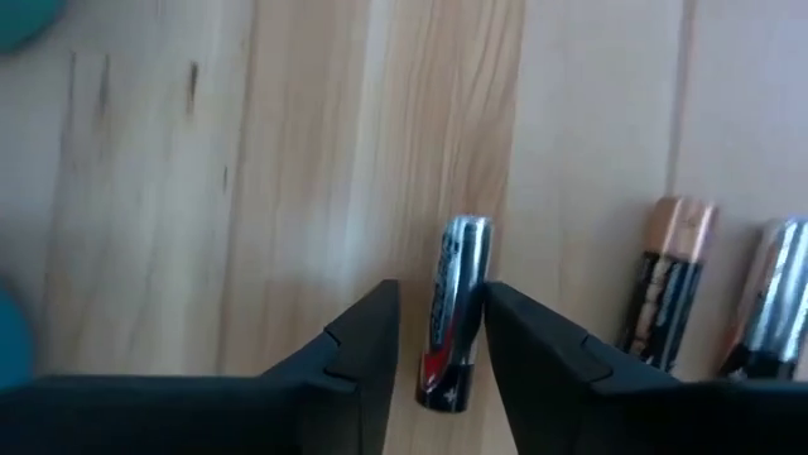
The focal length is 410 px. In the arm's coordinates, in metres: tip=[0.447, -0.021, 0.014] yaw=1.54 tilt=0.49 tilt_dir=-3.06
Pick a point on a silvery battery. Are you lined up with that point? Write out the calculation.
Silvery battery: at (451, 307)
Spot straight below the gripper: (445, 303)
Offset right in the image ~ 0.001 m
Offset up in the image ~ 0.000 m
Image right, in the arm's axes = (cos(yaw), sin(yaw)) = (cos(1.54), sin(1.54)) = (0.031, 1.000)
Image up, in the arm's axes = (-sin(yaw), cos(yaw)) = (-1.000, 0.031)
Move = offset right * image right + offset up * image up = 0.001 * (0.031, 1.000) + 0.000 * (-1.000, 0.031) = (0.000, 0.001) m
Target = tip + move = (0.447, -0.021) + (0.000, 0.001) = (0.447, -0.020) m
Distance to move = sqrt(0.000**2 + 0.001**2) = 0.001 m
Lined up (within 0.02 m)? 0.001 < 0.02, so yes
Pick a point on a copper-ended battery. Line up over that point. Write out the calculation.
Copper-ended battery: at (668, 293)
Spot straight below the gripper: (445, 303)
Offset right in the image ~ 0.055 m
Offset up in the image ~ 0.003 m
Image right, in the arm's axes = (cos(yaw), sin(yaw)) = (cos(1.54), sin(1.54)) = (0.031, 1.000)
Image up, in the arm's axes = (-sin(yaw), cos(yaw)) = (-1.000, 0.031)
Move = offset right * image right + offset up * image up = 0.055 * (0.031, 1.000) + 0.003 * (-1.000, 0.031) = (-0.001, 0.055) m
Target = tip + move = (0.447, -0.021) + (-0.001, 0.055) = (0.446, 0.034) m
Distance to move = sqrt((-0.001)**2 + 0.055**2) = 0.055 m
Lined up before the move (within 0.02 m)? 0.055 >= 0.02, so no
